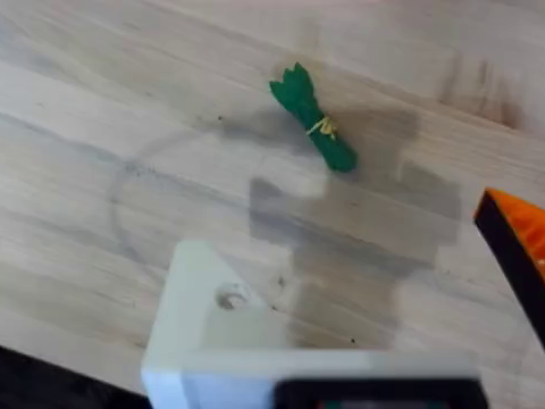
<question>How far from the spot at pixel (526, 134) is the spot at pixel (108, 152)?
(A) 0.819 m
(B) 0.383 m
(C) 0.560 m
(D) 0.262 m</question>
<answer>(B)</answer>
<question>Give the depth of the spot at pixel (111, 370) relative to the camera.
(A) 0.393 m
(B) 0.217 m
(C) 0.712 m
(D) 0.120 m</question>
<answer>(A)</answer>
<question>Give me the depth of the spot at pixel (299, 288).
(A) 0.380 m
(B) 0.235 m</question>
<answer>(A)</answer>
